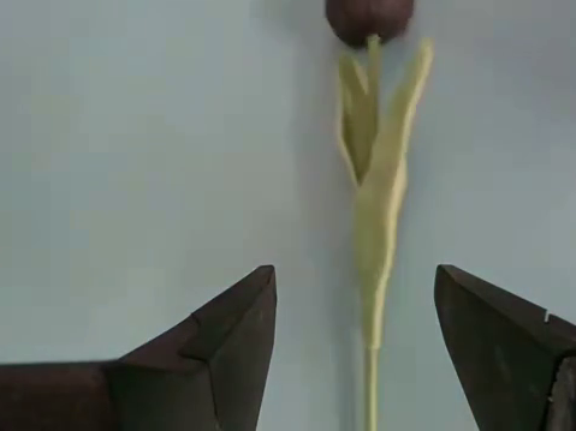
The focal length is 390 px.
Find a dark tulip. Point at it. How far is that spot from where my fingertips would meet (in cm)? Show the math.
Where the fingertips would meet: pixel (365, 281), depth ≈ 10.9 cm
Dark tulip: pixel (361, 17), depth ≈ 15.5 cm
Forward = object depth - fingertip depth = 15.5 - 10.9 = 4.6 cm
Right of the fingertips ≈ 0.3 cm
Down from the fingertips ≈ -9.7 cm
Distance = √(forward² + right² + down²) = √(4.6² + 0.3² + (-9.7)²) = 10.7 cm
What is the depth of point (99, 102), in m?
0.182
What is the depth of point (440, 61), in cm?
16.1
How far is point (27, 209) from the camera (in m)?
0.177
